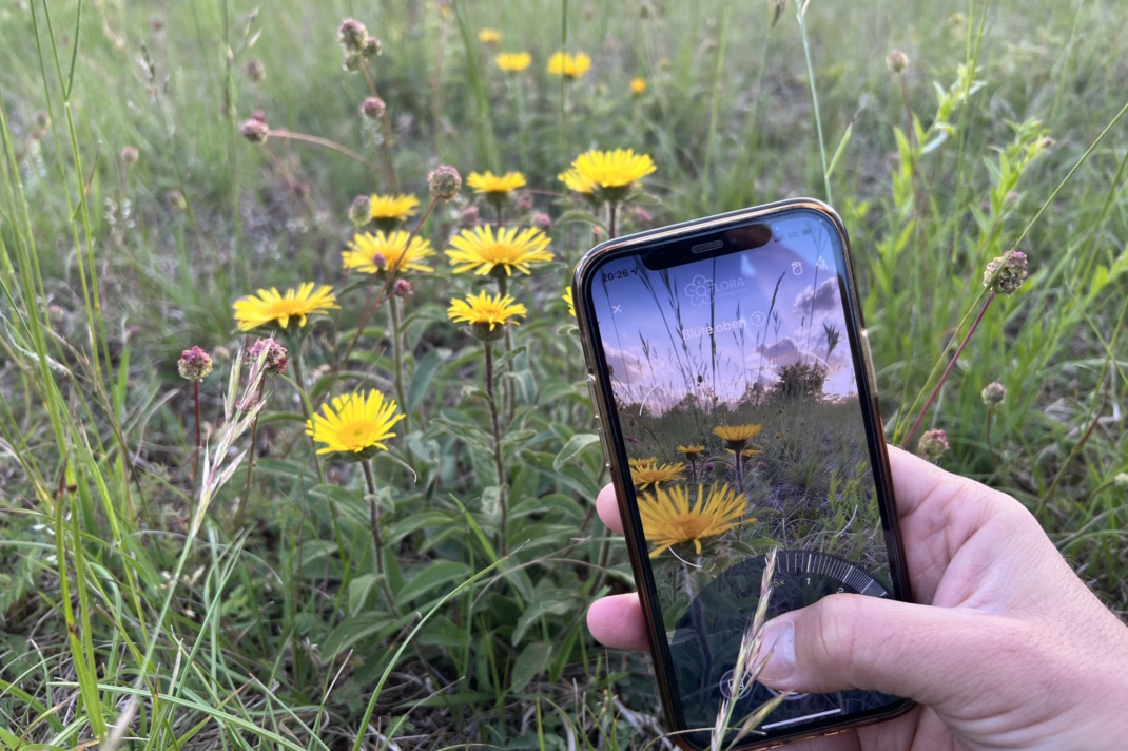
Q: Are the camera and the smartphone near (x=739, y=447) separated by more than 0.18 m?
A: yep
Q: need distance the smartphone near (x=739, y=447) to the phone side button near (x=869, y=363)
Answer in m. No need to be exact. Reply in plain English.
A: Roughly 0.04 m.
Q: Calculate the distance from the point at (x=805, y=217) to the point at (x=1006, y=275). Answer in m. No need to be exact. Reply in plain English.
A: Roughly 0.06 m.
Q: Estimate the camera's range to the phone side button near (x=869, y=363). Answer in m. No need to be exact. Reply in plain English.
A: Looks like 0.28 m.
